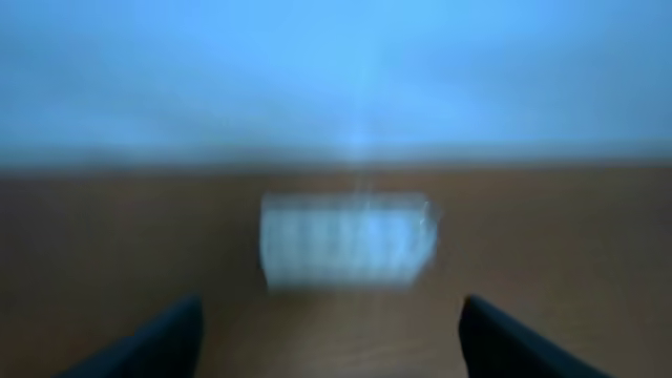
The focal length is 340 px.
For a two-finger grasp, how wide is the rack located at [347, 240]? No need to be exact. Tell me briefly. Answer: Probably around 5 in.
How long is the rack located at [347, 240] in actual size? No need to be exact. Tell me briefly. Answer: 7 in, roughly.
